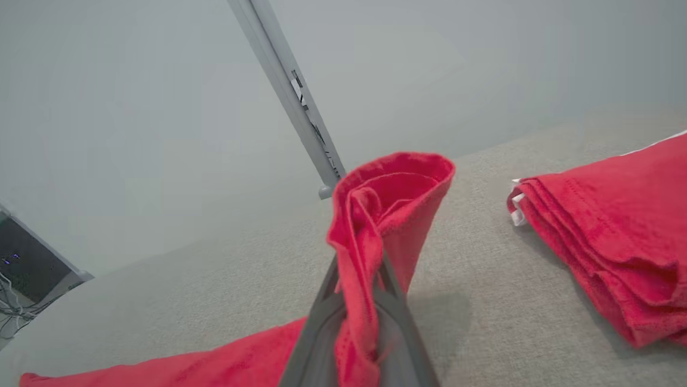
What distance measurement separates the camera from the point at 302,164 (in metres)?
0.731

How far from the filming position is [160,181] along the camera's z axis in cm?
79.2

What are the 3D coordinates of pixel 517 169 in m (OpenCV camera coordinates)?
(0.175, -0.025, 0.291)

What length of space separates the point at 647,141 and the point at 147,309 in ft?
1.788

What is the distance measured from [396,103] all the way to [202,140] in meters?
0.458

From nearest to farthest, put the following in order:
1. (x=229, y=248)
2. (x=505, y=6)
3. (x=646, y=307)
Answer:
(x=646, y=307), (x=229, y=248), (x=505, y=6)

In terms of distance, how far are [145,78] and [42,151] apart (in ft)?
1.333

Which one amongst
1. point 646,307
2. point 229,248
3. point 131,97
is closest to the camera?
point 646,307

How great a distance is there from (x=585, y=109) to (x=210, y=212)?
924 millimetres

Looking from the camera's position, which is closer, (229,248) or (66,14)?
(229,248)

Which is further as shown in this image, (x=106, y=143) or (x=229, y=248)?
(x=106, y=143)

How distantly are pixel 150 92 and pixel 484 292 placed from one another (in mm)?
769

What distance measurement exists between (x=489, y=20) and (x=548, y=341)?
0.571 m

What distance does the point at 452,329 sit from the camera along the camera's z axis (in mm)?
171

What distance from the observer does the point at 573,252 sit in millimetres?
163

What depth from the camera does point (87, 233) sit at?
916 mm

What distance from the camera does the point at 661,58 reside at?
1.725 feet

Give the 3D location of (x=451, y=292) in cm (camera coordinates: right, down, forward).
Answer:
(7.4, 6.8, 19.3)

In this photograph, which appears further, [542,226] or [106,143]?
[106,143]

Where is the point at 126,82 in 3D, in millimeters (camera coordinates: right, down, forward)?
(-473, -240, 669)

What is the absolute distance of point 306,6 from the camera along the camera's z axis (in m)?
0.565

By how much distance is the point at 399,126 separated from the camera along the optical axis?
25.77 inches

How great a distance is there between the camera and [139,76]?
65.9 cm
